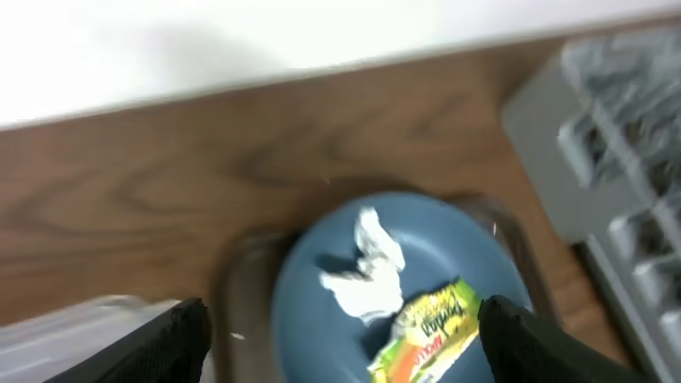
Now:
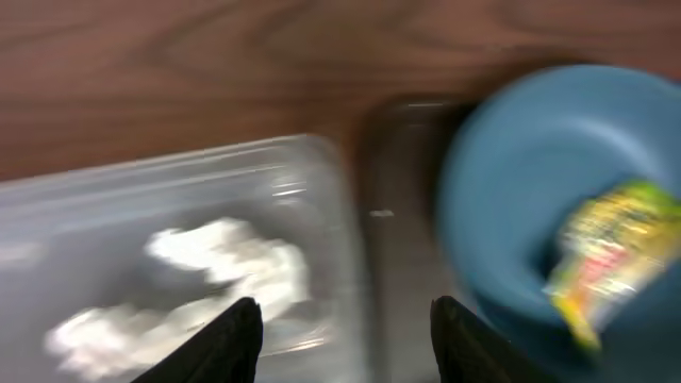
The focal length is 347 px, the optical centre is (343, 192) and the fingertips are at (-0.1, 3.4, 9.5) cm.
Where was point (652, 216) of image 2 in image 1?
[461, 309]
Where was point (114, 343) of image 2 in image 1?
out of view
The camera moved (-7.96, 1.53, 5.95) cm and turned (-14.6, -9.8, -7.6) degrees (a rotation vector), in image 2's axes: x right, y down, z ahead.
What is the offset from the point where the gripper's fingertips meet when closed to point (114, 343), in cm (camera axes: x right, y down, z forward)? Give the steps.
Match in image 1: out of view, so can't triangulate
Depth by eye ≈ 21.9 cm
Right of the camera ≈ -14.7 cm
Down from the camera ≈ 9.7 cm
From the fingertips = (right, down, depth) - fingertips = (-14.7, 9.7, 21.9) - (-0.1, 3.4, 9.5) = (-14.6, 6.3, 12.4) cm
Between the fingers? no
